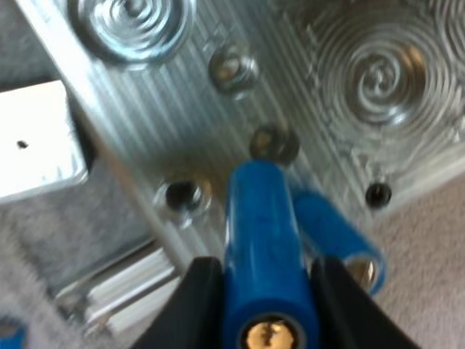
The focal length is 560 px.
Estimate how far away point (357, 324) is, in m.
0.078
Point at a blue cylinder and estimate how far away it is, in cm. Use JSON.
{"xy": [265, 283], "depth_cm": 9.3}
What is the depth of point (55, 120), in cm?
21.3
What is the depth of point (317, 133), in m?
0.203
